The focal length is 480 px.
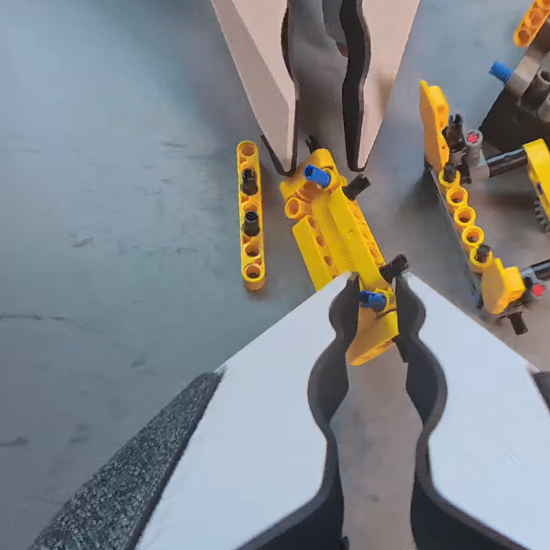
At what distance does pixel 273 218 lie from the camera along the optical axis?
18.6cm

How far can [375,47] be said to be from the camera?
16.2cm

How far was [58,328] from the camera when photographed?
167 mm

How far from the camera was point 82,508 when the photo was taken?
0.074 meters

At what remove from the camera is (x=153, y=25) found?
21.9cm

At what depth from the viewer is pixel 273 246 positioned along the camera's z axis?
181 millimetres

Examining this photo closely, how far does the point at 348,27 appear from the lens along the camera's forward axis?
168 millimetres
